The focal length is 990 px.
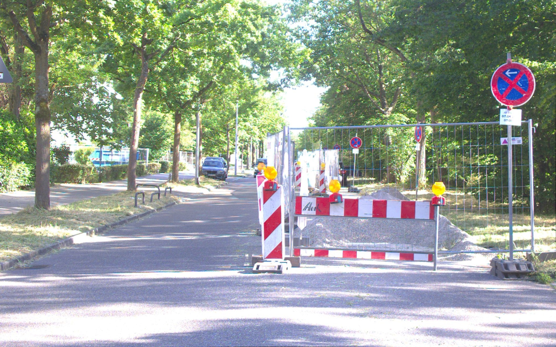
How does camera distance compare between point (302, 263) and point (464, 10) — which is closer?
point (302, 263)

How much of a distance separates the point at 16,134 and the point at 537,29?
21.7 metres

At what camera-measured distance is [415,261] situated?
1401 centimetres

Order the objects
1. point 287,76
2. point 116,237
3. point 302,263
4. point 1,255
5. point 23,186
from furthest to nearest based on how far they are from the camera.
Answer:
1. point 287,76
2. point 23,186
3. point 116,237
4. point 1,255
5. point 302,263

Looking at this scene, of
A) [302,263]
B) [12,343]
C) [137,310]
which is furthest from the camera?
[302,263]

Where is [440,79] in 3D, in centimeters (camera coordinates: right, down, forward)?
(496, -272, 2990)

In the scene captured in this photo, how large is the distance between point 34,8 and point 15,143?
12479mm

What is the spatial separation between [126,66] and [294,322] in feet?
129

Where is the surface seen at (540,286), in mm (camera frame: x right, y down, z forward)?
(3328, 1462, 12496)

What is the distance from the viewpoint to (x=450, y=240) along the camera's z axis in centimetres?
1778

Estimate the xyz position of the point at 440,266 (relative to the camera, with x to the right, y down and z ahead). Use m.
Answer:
(2.44, 1.42, 14.75)

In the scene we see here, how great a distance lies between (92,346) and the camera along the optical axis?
27.0ft

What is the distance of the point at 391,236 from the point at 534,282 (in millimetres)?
6030

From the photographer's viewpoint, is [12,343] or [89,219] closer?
[12,343]

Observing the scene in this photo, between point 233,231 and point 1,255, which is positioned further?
point 233,231

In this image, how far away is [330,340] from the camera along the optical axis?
844cm

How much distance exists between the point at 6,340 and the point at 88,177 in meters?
42.0

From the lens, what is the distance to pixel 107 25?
24.7 metres

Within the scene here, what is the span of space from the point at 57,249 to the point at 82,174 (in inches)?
1306

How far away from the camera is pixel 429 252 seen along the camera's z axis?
55.5 ft

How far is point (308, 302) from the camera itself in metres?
10.7

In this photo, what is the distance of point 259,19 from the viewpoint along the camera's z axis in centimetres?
3846

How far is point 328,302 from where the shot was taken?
35.3 ft
